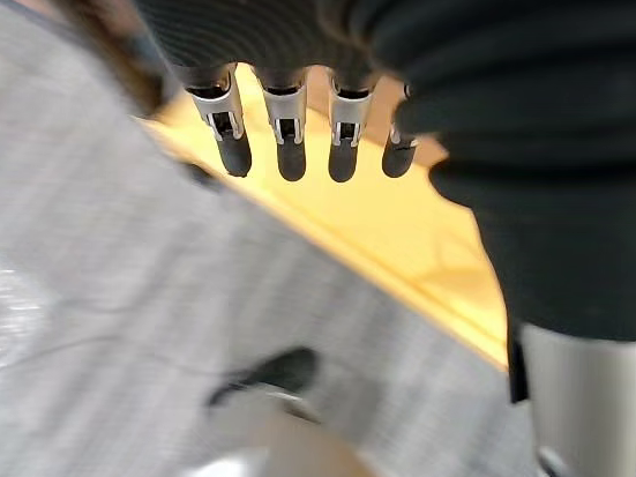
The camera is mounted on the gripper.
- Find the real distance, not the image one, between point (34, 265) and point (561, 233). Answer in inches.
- I get 28.4 in.
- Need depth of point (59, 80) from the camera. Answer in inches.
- The camera is 24.7 in from point (59, 80).
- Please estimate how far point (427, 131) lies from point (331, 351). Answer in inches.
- Looks like 21.1 in.
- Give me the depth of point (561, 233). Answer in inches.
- Depth: 2.1 in.
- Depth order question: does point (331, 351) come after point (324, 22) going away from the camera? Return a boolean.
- True
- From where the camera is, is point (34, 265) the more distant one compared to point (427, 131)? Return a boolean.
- True
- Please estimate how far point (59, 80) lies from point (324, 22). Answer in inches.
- About 30.6 in, straight-line.
